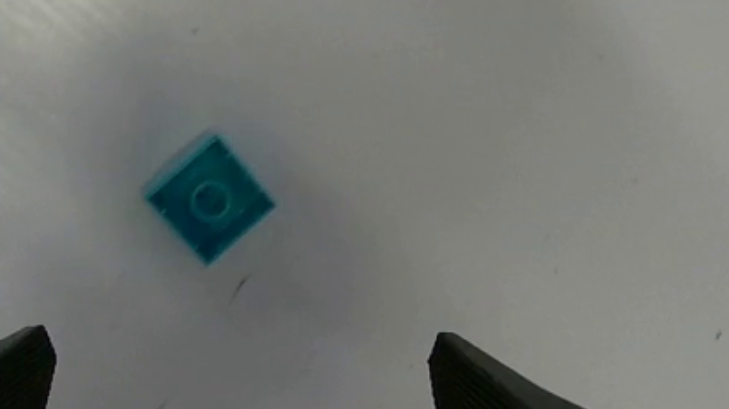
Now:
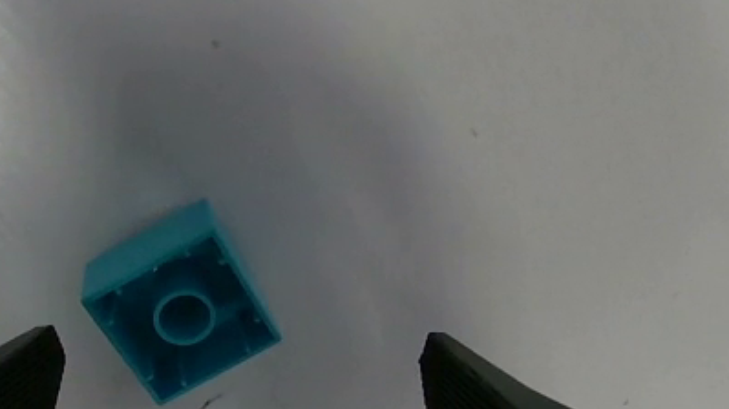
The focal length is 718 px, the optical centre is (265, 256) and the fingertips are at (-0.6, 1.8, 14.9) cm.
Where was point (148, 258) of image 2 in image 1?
[179, 168]
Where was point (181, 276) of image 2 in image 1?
[204, 172]
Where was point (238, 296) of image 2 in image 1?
[243, 181]
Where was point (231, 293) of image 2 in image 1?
[239, 180]
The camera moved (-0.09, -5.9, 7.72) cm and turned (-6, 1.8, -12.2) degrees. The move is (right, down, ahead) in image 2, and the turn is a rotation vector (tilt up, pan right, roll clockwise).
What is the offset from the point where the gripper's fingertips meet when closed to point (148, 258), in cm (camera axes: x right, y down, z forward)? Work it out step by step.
Match in image 1: (179, 168)
Lens distortion: small
Corrected for the turn = (179, 168) rotated by (6, -1.8, 12.2) degrees = (183, 71)
Disparity in y = 71 - 258 = -187 px
Pixels from centre = 71 - 256 = -185 px
Depth = (focal length · move down - pixels from centre · move ahead) / disparity = (718 · (-5.9) - (-185) · 7.72) / (-187) = (-4236.2 - (-1428.2)) / (-187) = -2808 / (-187) = 15.0 cm
Right of the camera = (x - centre x) · depth / focal length = (148 - 265) · 15.0 / 718 = -2.4 cm
Down from the camera = (y - centre y) · depth / focal length = (258 - 256) · 15.0 / 718 = 0.0 cm
Offset = (right, down, depth) - fingertips = (-2.4, 0.0, 15.0) - (-0.6, 1.8, 14.9) = (-1.8, -1.8, 0.1) cm
Would closing now pinch that exact spot? maybe
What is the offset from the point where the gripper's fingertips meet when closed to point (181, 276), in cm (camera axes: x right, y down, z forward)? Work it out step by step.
Match in image 1: (204, 172)
Lens distortion: small
Corrected for the turn = (204, 172) rotated by (6, -1.8, 12.2) degrees = (208, 81)
Disparity in y = 81 - 276 = -195 px
Pixels from centre = 81 - 256 = -175 px
Depth = (focal length · move down - pixels from centre · move ahead) / disparity = (718 · (-5.9) - (-175) · 7.72) / (-195) = (-4236.2 - (-1351)) / (-195) = -2885.2 / (-195) = 14.8 cm
Right of the camera = (x - centre x) · depth / focal length = (181 - 265) · 14.8 / 718 = -1.7 cm
Down from the camera = (y - centre y) · depth / focal length = (276 - 256) · 14.8 / 718 = 0.4 cm
Offset = (right, down, depth) - fingertips = (-1.7, 0.4, 14.8) - (-0.6, 1.8, 14.9) = (-1.1, -1.4, -0.1) cm
Would closing now pinch that exact spot? maybe
